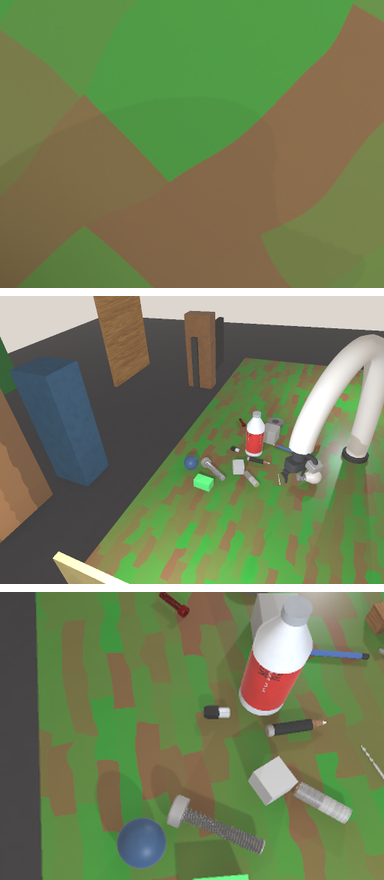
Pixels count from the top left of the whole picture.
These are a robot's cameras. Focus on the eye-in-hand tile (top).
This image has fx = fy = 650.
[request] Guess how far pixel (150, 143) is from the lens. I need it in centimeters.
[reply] 18.6 cm
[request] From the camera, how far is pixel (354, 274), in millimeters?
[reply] 180 mm
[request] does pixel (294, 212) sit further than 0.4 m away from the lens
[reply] no
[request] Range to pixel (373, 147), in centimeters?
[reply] 17.2 cm
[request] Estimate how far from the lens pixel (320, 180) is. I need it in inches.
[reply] 7.0 in
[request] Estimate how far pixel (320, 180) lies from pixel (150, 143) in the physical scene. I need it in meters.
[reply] 0.048 m
